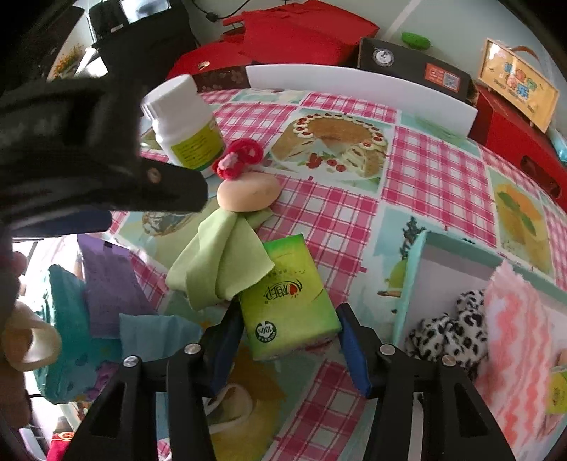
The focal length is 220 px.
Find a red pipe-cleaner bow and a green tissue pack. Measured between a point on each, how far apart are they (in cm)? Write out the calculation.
Red pipe-cleaner bow: pixel (237, 160), depth ≈ 16.5 cm
Green tissue pack: pixel (286, 298), depth ≈ 11.1 cm
Gap across the image ≈ 10.6 cm
Depth gap = 16.5 - 11.1 = 5.4 cm
Total distance = √(gap across the image² + depth gap²) = √(10.6² + 5.4²) = 11.9 cm
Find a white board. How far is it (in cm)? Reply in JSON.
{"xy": [354, 83], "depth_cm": 25.3}
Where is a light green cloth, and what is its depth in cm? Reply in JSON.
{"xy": [219, 262], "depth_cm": 11.9}
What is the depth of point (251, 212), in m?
0.158
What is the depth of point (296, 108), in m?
0.236
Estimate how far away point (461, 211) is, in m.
0.146
